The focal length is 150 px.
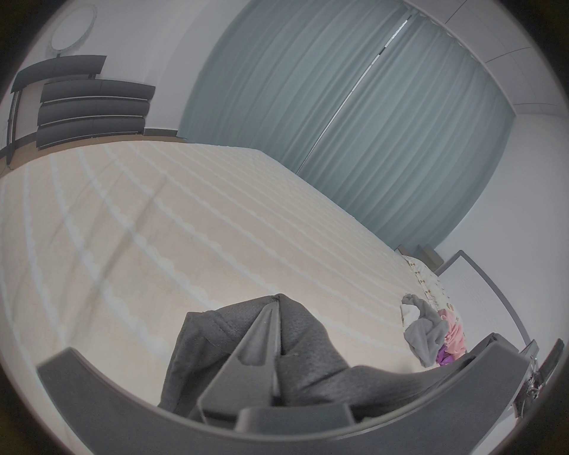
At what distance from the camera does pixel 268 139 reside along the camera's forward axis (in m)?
1.333

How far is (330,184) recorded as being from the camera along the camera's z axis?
4.427 ft

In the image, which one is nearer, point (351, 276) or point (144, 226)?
point (144, 226)

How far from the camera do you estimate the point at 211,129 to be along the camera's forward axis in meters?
1.423

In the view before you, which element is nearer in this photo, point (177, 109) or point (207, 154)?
point (207, 154)

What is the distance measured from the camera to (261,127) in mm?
1303

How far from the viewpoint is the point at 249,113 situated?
4.177 ft

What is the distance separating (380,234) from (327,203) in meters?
0.879

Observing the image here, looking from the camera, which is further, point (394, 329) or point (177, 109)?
point (177, 109)

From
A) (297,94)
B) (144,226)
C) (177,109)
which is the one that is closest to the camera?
(144,226)

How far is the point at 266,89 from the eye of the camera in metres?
1.135

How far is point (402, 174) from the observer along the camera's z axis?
1121 mm

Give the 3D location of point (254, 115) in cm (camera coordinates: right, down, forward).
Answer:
(-28.9, -107.9, 127.0)

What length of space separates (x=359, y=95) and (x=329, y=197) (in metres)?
0.963

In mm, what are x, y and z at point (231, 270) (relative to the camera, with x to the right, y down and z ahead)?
(-80, 64, 219)

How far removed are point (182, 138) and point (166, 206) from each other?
202.9 cm

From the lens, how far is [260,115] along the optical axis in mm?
1256

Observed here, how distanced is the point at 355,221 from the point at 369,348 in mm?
893

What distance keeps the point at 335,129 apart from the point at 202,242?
54.67 inches

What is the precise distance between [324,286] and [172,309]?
0.270 metres

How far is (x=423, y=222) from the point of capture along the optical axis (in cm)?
122.1

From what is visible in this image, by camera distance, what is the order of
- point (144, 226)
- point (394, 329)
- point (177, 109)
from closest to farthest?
point (144, 226)
point (394, 329)
point (177, 109)

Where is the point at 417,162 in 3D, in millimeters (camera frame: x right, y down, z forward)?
(1191, -582, 1034)
